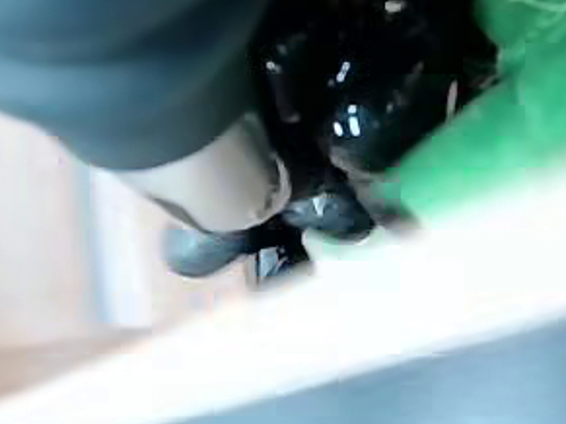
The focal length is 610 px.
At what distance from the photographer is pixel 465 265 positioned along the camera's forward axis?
9.7 centimetres

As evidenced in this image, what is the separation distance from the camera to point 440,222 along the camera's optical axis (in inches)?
3.98

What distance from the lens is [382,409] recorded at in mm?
288

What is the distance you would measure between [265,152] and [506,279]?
0.141 ft

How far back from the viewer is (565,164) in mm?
85

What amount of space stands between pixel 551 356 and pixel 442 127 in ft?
0.542

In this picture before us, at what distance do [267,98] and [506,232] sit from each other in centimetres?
4.4

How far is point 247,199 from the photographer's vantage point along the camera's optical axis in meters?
0.100

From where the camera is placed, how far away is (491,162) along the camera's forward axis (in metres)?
0.093

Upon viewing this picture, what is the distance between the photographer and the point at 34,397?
0.164 m

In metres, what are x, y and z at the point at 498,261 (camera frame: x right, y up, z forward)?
(0.034, -0.008, 0.093)

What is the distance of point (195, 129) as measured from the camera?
0.278 feet

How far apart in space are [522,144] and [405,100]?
0.065 ft

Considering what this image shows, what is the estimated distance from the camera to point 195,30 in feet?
0.226

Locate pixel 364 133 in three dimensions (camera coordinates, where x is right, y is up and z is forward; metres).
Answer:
(0.014, 0.013, 0.099)

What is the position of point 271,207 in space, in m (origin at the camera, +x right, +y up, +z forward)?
(-0.002, 0.001, 0.105)

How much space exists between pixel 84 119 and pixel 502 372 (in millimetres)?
211

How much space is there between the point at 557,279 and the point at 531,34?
0.038 m
